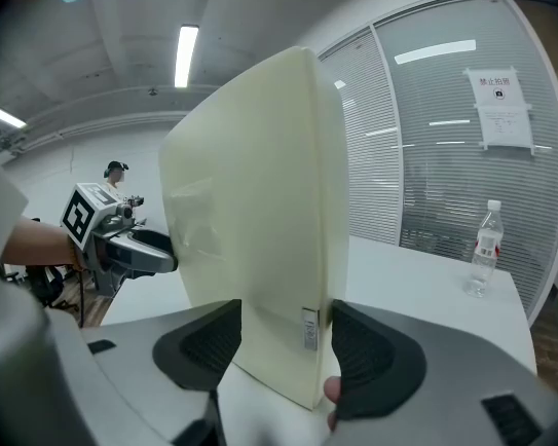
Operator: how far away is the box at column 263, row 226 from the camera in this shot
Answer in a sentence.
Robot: Relative to the camera, the box at column 263, row 226 sits at a depth of 87 millimetres.
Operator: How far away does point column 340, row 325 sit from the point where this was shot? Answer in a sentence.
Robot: The estimated depth of point column 340, row 325 from the camera is 70 millimetres.
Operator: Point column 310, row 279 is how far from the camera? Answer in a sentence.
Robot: Looking through the camera, point column 310, row 279 is about 78 millimetres away.
